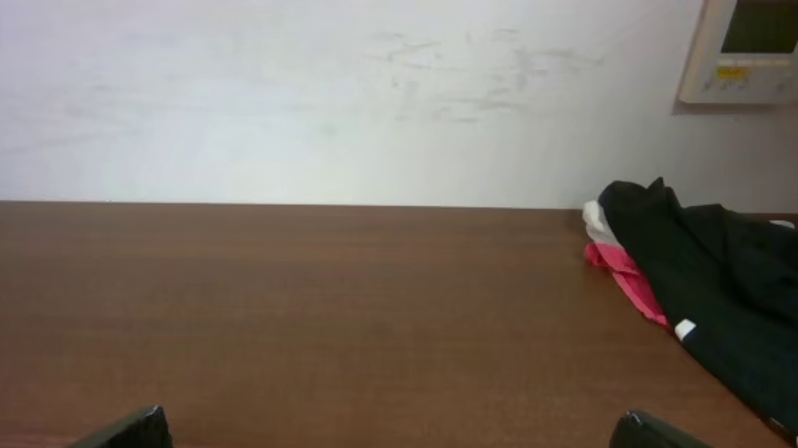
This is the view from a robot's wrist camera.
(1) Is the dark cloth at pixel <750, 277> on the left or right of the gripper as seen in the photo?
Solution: right
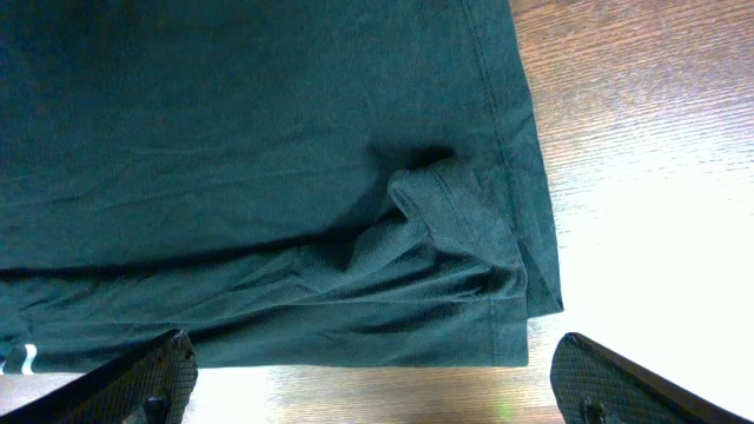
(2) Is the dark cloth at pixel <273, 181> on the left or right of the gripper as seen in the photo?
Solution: left
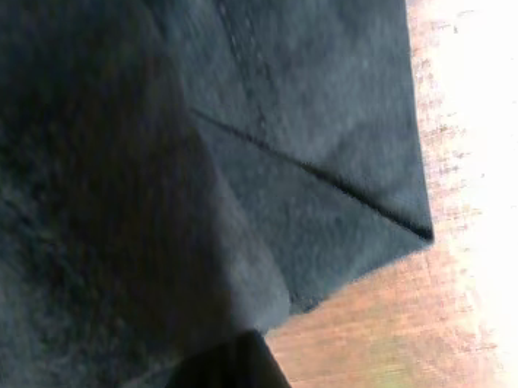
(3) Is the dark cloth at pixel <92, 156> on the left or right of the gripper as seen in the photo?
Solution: left
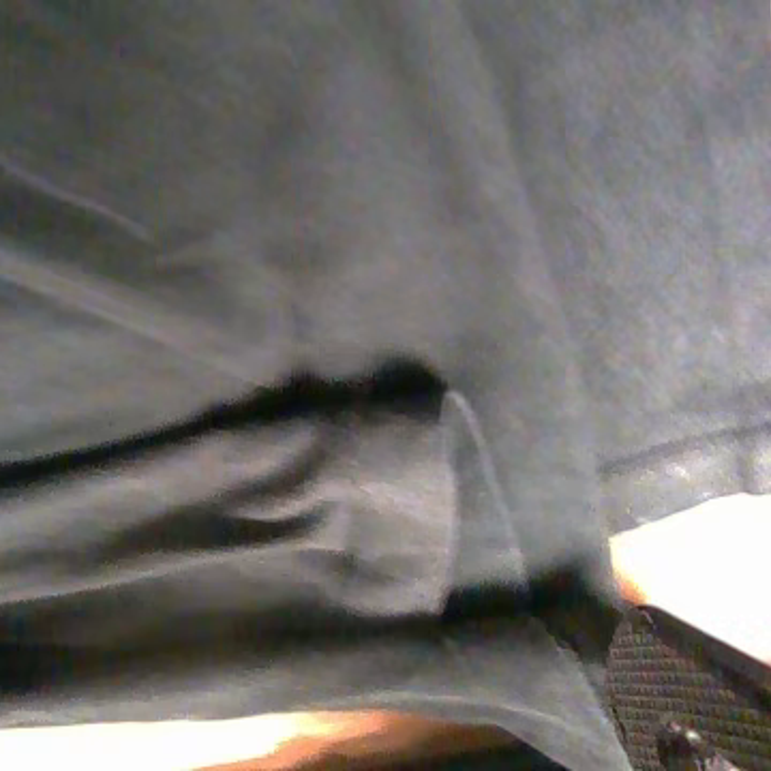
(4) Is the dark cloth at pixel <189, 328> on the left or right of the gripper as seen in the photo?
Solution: left
